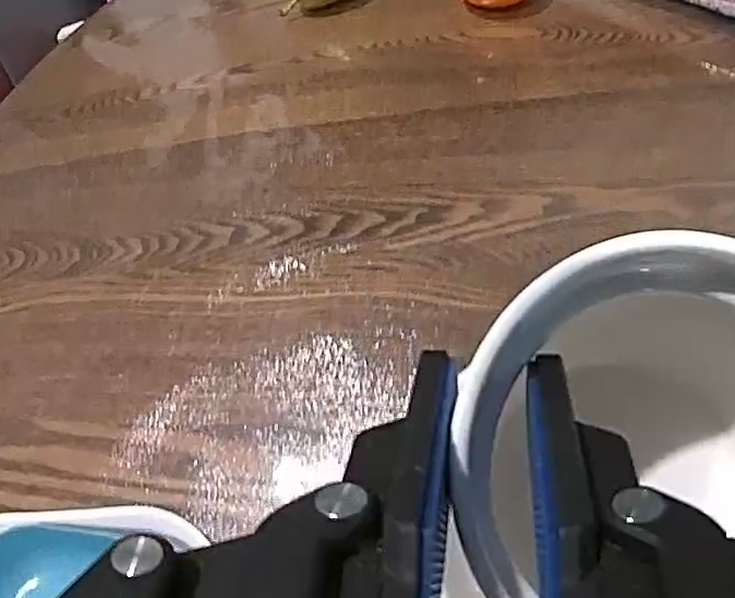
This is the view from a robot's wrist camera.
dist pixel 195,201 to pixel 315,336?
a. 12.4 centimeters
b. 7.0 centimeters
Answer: a
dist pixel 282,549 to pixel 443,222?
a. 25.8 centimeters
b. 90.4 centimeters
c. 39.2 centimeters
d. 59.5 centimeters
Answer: a
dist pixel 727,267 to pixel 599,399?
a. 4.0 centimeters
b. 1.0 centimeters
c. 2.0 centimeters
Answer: a
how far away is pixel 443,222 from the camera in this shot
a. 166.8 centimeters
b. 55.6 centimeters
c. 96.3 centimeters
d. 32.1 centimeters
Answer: d
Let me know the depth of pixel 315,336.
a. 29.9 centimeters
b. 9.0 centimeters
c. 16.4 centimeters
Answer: a
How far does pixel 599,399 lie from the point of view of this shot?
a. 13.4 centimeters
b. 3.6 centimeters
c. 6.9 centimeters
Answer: a
